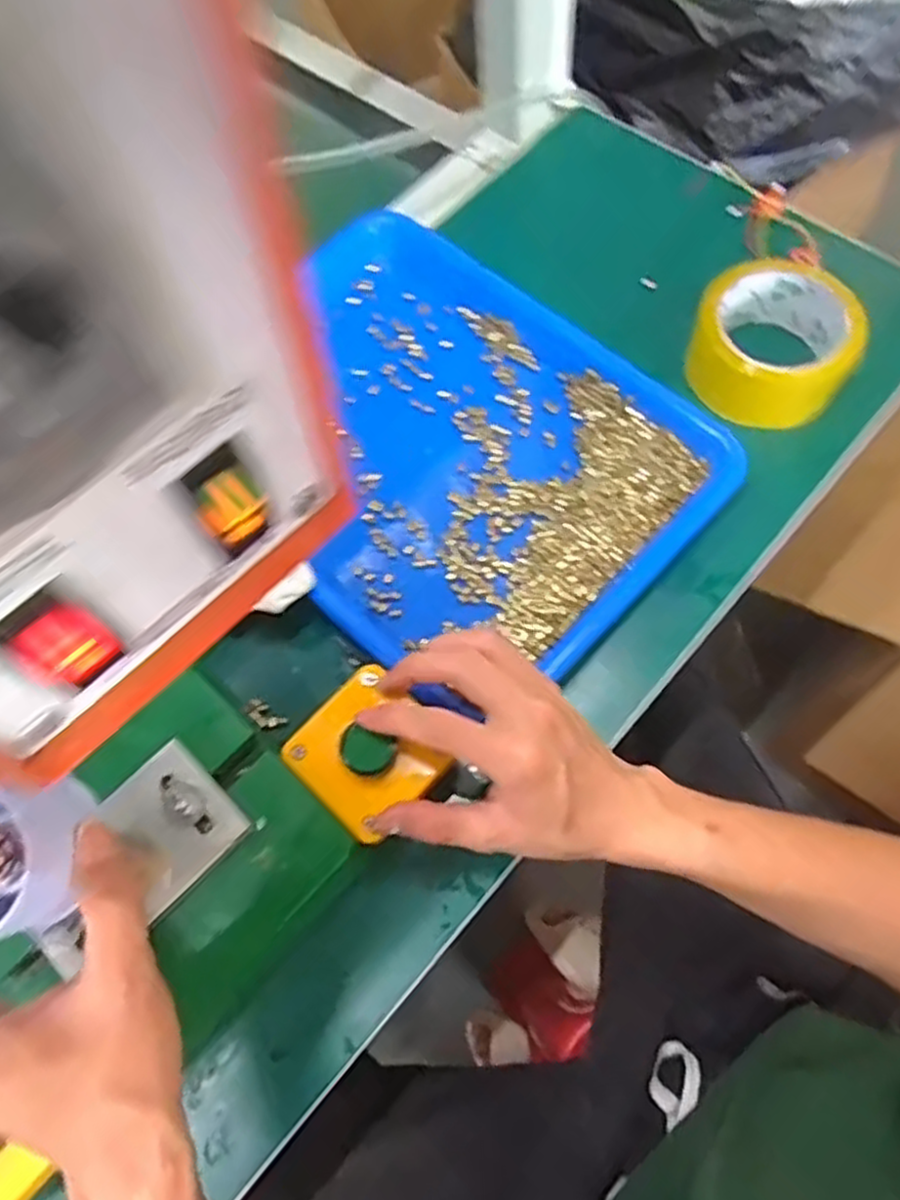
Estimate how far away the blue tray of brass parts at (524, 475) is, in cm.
49.5
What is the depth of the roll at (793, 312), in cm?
48.8
